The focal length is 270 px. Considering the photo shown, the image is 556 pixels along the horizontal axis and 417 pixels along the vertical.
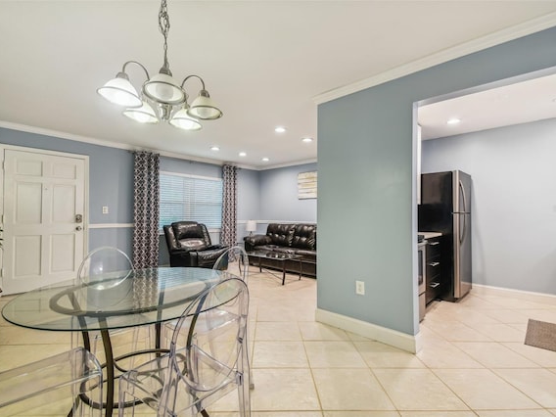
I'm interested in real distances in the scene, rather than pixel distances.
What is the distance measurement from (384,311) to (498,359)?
34.4 inches

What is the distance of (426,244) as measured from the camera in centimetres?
303

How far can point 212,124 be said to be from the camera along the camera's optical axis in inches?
148

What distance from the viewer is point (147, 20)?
1674 millimetres

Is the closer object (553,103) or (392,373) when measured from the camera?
(392,373)

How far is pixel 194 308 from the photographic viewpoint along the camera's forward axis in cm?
113

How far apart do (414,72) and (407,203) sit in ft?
3.47

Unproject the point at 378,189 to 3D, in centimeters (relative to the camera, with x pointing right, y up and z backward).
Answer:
(89, 17, -242)

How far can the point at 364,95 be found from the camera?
8.28 ft

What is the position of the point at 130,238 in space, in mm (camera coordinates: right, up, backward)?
(-2657, -539, -4876)

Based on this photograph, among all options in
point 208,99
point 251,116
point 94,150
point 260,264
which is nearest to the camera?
point 208,99

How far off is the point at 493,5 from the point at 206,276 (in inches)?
101

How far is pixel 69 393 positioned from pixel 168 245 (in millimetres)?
3827

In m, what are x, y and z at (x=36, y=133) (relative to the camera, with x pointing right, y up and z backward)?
(-3.47, 1.07, -3.87)

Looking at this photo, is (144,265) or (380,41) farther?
(144,265)

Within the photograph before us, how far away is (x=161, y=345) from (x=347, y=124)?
2480 mm

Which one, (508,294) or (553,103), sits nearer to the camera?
(553,103)

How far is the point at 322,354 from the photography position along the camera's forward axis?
2184 millimetres

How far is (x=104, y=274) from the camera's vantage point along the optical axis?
2187 millimetres

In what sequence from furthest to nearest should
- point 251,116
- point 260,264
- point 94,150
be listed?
point 260,264, point 94,150, point 251,116

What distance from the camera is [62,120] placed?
3.54m

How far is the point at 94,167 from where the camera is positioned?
4.44 metres

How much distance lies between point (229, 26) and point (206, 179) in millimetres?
4620
